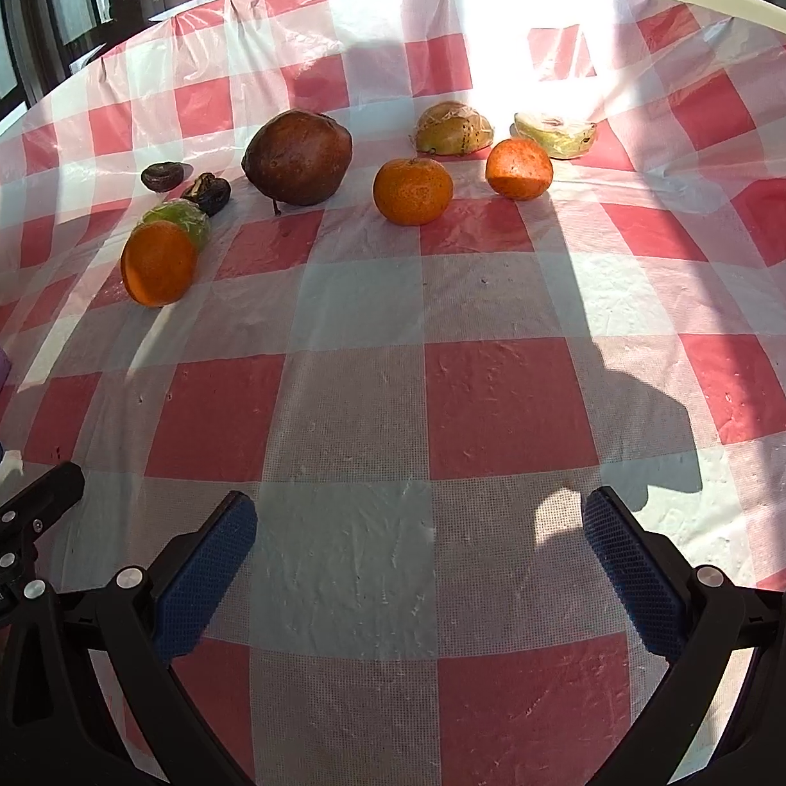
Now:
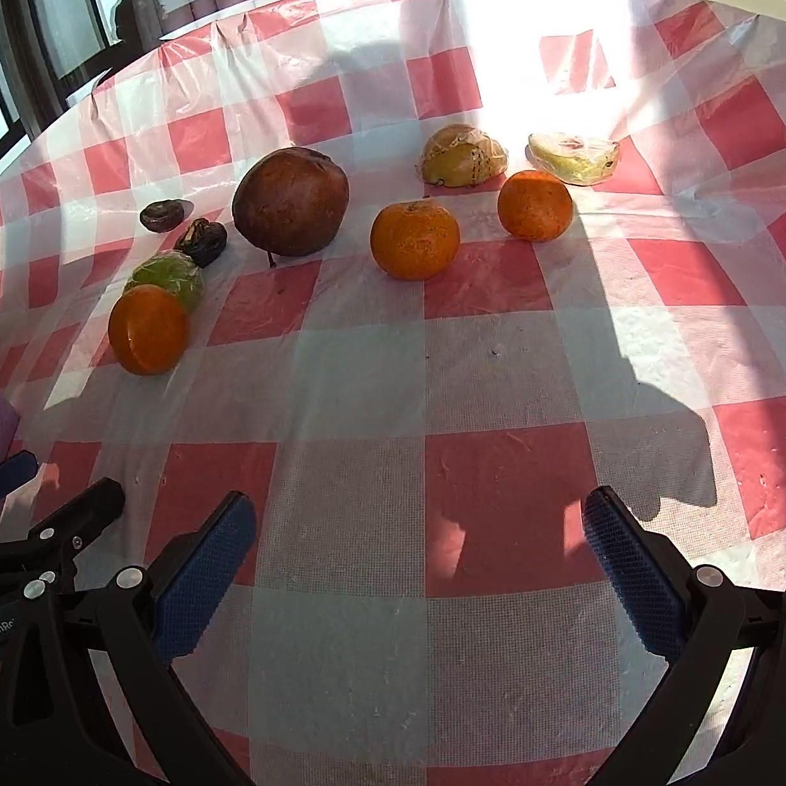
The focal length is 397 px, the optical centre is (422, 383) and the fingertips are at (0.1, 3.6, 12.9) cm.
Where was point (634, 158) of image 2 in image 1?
[609, 139]
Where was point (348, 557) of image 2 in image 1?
[355, 447]
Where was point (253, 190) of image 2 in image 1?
[268, 142]
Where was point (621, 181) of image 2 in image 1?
[597, 157]
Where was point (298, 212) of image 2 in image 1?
[307, 164]
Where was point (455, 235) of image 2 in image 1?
[449, 188]
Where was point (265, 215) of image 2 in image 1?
[278, 165]
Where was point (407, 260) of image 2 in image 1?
[407, 205]
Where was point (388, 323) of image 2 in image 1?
[388, 258]
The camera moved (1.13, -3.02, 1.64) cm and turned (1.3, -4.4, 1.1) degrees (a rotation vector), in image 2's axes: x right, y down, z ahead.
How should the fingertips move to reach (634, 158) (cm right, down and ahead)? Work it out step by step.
In image 1: (609, 139)
Lens distortion: too large to triangulate
Depth ≈ 22.3 cm
Right of the camera ≈ 15.4 cm
Down from the camera ≈ -16.4 cm
Offset = (right, down, depth) - fingertips = (15.4, -16.4, 22.3) - (0.1, 3.6, 12.9) = (15.3, -20.0, 9.4) cm
Would closing now pinch that exact spot? no
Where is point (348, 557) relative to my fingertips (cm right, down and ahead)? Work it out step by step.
In image 1: (355, 447)
Lens distortion: too large to triangulate
Depth ≈ 11.6 cm
Right of the camera ≈ -2.3 cm
Down from the camera ≈ 5.5 cm
Offset = (right, down, depth) - fingertips = (-2.3, 5.5, 11.6) - (0.1, 3.6, 12.9) = (-2.4, 1.9, -1.3) cm
Would closing now pinch that exact spot? maybe
